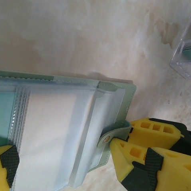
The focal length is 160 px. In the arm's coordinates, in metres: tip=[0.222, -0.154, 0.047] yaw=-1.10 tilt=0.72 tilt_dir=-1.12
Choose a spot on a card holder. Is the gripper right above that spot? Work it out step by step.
Card holder: pixel (115, 89)
Spot straight below the gripper: (56, 131)
Error right in the image ≈ 0.065 m
Error up in the image ≈ 0.014 m
Image right, in the arm's axes = (cos(yaw), sin(yaw)) = (cos(-1.10), sin(-1.10)) = (0.454, -0.891)
Image up, in the arm's axes = (-sin(yaw), cos(yaw)) = (0.891, 0.454)
Move = error right × image right + error up × image up = 0.065 × (0.454, -0.891) + 0.014 × (0.891, 0.454) = (0.042, -0.052) m
Target = tip + move = (0.222, -0.154) + (0.042, -0.052) = (0.264, -0.206) m
Distance to move = √(0.042² + (-0.052)²) = 0.067 m
Lined up (within 0.02 m)? 0.067 ≥ 0.02, so no
